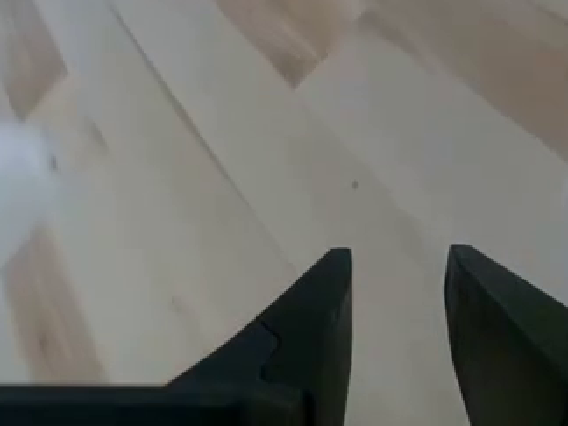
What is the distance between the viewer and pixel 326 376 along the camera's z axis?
72 millimetres

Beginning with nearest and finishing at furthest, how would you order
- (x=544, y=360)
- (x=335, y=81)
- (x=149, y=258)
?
(x=544, y=360), (x=335, y=81), (x=149, y=258)

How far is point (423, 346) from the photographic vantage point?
0.545ft

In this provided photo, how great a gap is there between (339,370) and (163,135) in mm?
201

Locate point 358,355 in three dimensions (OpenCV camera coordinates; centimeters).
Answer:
(2.3, 4.4, 17.8)

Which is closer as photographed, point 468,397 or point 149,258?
point 468,397

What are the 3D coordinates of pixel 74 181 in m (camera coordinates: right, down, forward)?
(-0.103, -0.016, 0.296)

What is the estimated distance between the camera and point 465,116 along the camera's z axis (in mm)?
178

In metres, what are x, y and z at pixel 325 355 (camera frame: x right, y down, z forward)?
(0.005, 0.017, 0.069)

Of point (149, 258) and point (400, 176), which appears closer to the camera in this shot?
point (400, 176)

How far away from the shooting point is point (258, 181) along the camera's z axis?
0.223 meters

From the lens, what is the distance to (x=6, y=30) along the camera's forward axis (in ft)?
1.298

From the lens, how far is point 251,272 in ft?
0.698

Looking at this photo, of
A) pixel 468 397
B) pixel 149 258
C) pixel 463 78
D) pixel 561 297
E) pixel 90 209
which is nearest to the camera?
pixel 468 397

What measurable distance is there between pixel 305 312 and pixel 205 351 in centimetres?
14.5

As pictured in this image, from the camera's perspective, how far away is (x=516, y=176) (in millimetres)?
163

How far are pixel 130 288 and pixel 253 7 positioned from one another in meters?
0.134

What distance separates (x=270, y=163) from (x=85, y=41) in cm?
17.4

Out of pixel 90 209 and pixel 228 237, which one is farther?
pixel 90 209

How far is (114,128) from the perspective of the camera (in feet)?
0.951

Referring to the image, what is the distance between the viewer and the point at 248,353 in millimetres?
68

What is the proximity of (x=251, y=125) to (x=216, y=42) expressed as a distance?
0.054 metres

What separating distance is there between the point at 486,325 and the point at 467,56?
0.129m
